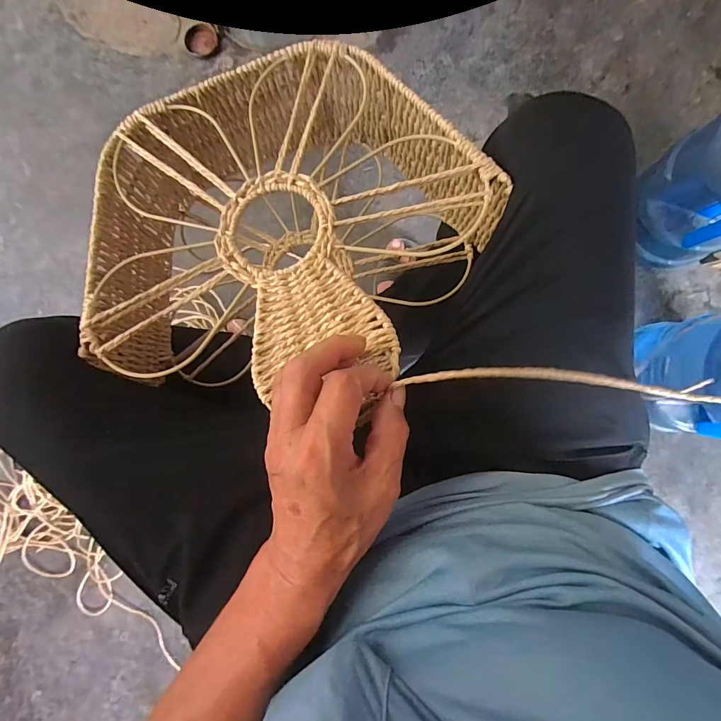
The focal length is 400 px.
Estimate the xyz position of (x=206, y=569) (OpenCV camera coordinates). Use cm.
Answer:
(-12.4, 16.8, 32.0)

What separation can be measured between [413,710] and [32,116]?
1.116 metres

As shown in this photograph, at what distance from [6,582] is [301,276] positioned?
92.0cm

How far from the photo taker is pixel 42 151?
79.6 cm

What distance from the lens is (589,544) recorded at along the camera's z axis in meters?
0.285

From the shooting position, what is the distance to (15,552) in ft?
2.509

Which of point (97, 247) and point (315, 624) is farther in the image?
point (97, 247)

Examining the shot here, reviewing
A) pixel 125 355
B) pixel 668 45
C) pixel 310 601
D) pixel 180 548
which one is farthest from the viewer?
pixel 668 45

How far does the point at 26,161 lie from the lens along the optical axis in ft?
2.632

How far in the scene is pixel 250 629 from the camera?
251 millimetres

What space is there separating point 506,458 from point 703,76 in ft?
2.977

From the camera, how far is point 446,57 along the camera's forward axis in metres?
0.776

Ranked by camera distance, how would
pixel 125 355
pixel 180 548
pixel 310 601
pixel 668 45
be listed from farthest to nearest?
pixel 668 45
pixel 125 355
pixel 180 548
pixel 310 601

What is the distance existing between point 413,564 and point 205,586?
174 mm

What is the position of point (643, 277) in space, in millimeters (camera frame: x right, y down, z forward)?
(537, -158, 754)

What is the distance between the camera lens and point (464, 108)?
771 millimetres

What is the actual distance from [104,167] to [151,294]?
13.8cm

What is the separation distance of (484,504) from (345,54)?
40.6 cm

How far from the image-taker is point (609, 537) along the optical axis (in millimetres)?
296

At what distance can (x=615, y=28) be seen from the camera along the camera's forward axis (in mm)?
759

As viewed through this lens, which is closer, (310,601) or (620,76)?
(310,601)

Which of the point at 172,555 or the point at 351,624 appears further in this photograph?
the point at 172,555

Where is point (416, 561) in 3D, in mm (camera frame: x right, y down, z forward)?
(38, 139, 275)
